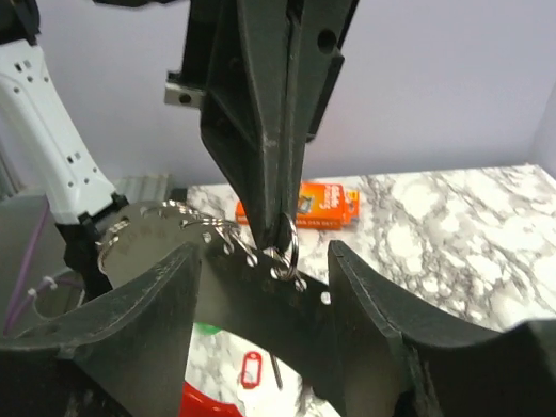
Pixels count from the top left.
Using depth, how far is the surface at (28, 77) from the surface at (418, 36) (cm)?
=> 59.8 cm.
Which one is less deep in the scene, the surface at (77, 334) or the surface at (465, 14)?
=> The surface at (77, 334).
Less than 130 cm between the lens and the surface at (370, 197)?
=> Yes.
What is the distance between the camera and the surface at (418, 36) (cm)?
=> 70.9 cm.
Tell me: the surface at (249, 9) or the surface at (28, 77), which is nearer the camera?
=> The surface at (249, 9).
Estimate the camera's range to the surface at (97, 371). (in cm)
=> 7.1 cm.
So how far is the surface at (465, 14) from the surface at (97, 371) (cm)?
=> 80.0 cm.
